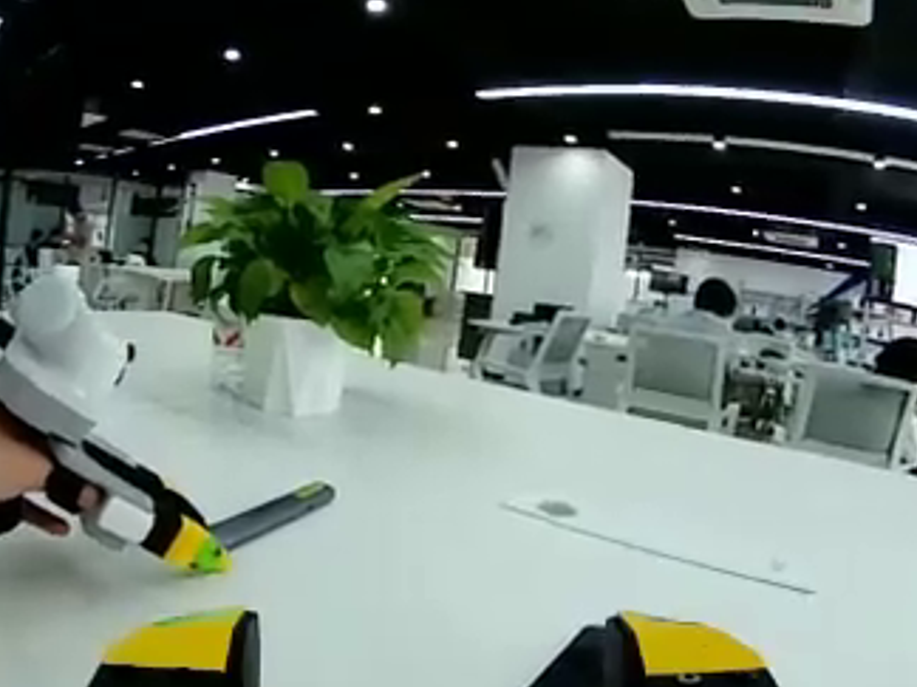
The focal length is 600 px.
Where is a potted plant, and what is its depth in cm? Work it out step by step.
Pixel: (321, 269)
Edges: (266, 167), (360, 348)
Size in pixels = sqrt((360 - 266)^2 + (348 - 167)^2) = 204 px
True size ≈ 25.3 cm
Distance from the camera = focal length * true size / size in pixels = 600 * 25.3 / 204 = 74.4 cm
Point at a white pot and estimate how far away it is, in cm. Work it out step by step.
Pixel: (295, 360)
Edges: (244, 366), (343, 366)
Size in pixels = 343 - 244 = 99 px
True size ≈ 13.5 cm
Distance from the camera = focal length * true size / size in pixels = 600 * 13.5 / 99 = 81.8 cm
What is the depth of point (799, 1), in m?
1.912
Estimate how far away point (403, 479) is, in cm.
58.3
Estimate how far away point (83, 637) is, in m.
0.245
